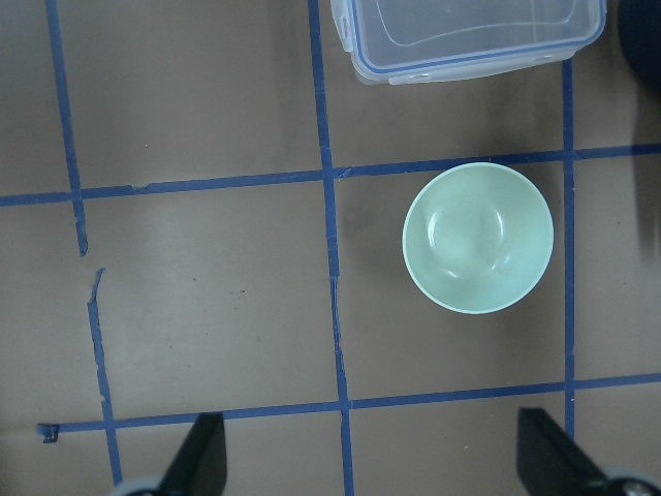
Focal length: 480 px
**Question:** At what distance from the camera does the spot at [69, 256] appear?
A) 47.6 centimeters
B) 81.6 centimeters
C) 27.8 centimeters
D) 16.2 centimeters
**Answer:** A

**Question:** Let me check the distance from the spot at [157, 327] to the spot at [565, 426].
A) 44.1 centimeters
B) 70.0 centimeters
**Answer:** A

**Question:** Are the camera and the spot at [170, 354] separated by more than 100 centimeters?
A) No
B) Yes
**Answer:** A

